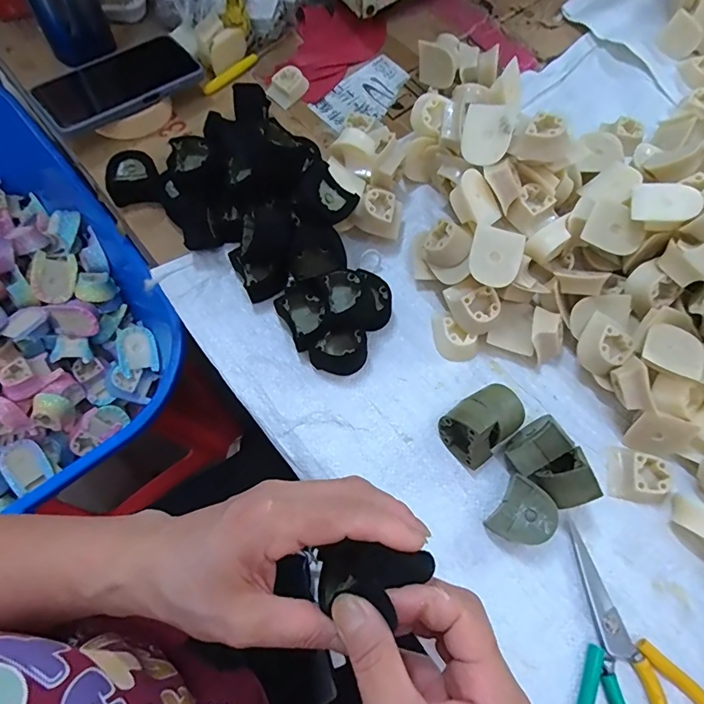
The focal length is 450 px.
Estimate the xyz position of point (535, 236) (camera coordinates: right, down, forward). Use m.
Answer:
(0.162, -0.102, 0.399)

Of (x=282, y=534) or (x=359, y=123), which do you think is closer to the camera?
(x=282, y=534)

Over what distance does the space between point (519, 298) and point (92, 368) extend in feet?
1.595

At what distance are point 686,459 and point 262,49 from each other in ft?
2.012

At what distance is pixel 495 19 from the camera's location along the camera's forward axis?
1.867ft

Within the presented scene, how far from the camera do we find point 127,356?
0.542m

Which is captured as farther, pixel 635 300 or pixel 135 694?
pixel 635 300

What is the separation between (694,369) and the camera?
1.107 ft

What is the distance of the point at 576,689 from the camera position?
0.315 m

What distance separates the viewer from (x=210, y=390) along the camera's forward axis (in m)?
0.863

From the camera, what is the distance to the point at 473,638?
203mm

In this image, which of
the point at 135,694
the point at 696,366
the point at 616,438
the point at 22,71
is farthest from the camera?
the point at 22,71

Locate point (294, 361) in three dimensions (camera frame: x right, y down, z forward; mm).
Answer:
(-52, 9, 404)

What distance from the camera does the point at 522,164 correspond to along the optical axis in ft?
1.344

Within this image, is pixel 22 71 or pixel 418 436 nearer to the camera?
pixel 418 436

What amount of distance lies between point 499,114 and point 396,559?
0.363m

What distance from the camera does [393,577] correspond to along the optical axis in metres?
0.227

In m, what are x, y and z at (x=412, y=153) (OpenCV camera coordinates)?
(0.060, -0.197, 0.448)

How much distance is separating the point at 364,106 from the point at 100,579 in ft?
1.670

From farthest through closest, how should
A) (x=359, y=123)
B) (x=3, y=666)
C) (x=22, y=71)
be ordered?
(x=22, y=71) > (x=359, y=123) > (x=3, y=666)

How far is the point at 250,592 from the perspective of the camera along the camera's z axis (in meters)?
0.213

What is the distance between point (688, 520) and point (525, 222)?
274mm

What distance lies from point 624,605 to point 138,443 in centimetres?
78.4
